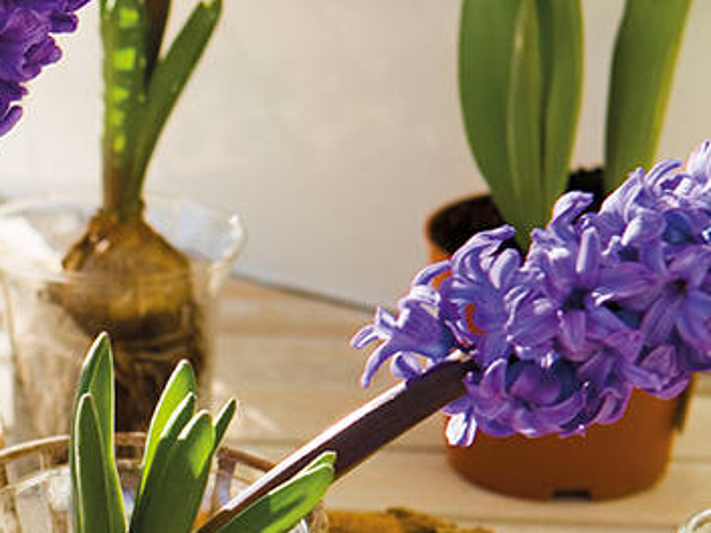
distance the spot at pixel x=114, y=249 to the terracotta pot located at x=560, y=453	17 cm
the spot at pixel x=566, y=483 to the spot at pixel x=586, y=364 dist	39 cm
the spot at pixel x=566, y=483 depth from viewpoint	125 cm
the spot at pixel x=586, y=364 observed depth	87 cm
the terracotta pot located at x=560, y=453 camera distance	124 cm
